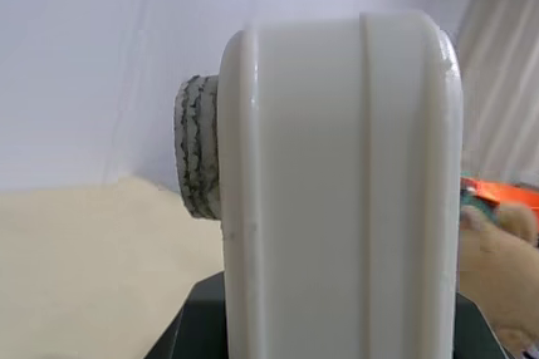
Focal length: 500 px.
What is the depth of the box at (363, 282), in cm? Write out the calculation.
True span ≈ 2.9 cm
Opposite edges: (225, 287), (456, 279)
Span in pixels = √((456 − 225)² + (287 − 279)²) = 231 px
Distance = focal length × true span / span in pixels = 500 × 2.9 / 231 = 6.3 cm
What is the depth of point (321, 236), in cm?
6.0
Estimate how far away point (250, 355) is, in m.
0.061
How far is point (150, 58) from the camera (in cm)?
68.9
